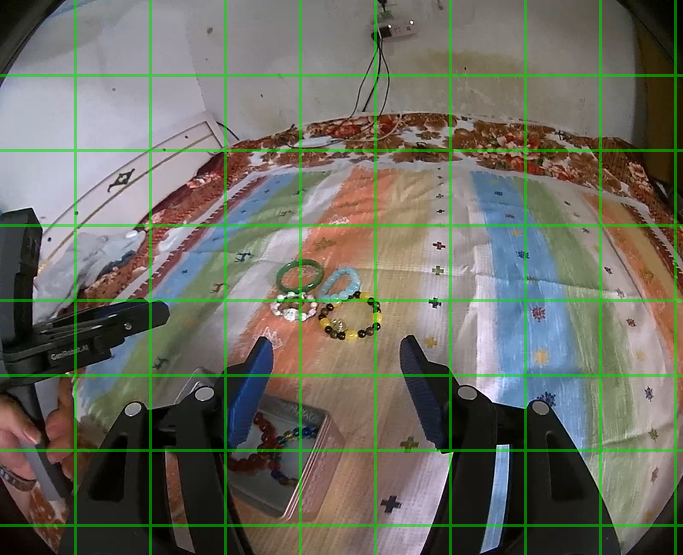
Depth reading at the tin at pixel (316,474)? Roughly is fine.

about 6 in

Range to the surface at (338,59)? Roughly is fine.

about 30 in

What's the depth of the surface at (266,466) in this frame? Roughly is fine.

about 8 in

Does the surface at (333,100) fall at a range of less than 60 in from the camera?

yes

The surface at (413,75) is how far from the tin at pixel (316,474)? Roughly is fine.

about 44 in

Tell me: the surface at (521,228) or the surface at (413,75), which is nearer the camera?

the surface at (521,228)

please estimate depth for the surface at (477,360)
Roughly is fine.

about 9 in

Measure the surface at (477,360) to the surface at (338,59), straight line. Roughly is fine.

about 43 in

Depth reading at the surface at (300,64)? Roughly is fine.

about 32 in

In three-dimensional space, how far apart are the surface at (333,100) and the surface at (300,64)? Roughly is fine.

about 9 in

